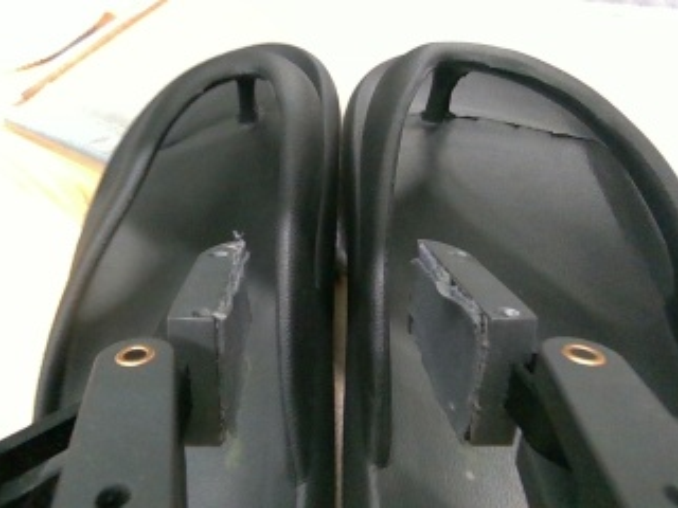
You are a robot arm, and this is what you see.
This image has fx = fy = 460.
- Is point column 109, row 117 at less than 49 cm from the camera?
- yes
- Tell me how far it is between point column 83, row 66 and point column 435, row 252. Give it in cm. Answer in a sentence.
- Taking depth into account, point column 83, row 66 and point column 435, row 252 are 34.7 cm apart.
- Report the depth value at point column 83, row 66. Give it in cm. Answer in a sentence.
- In this image, the depth of point column 83, row 66 is roughly 33.1 cm.
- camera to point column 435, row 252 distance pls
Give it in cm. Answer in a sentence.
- The estimated depth of point column 435, row 252 from the camera is 9.7 cm.
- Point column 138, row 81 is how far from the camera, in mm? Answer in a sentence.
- Measured from the camera, point column 138, row 81 is 308 mm away.
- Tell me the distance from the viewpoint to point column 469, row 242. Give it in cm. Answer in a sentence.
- From where the picture was taken, point column 469, row 242 is about 17.7 cm away.
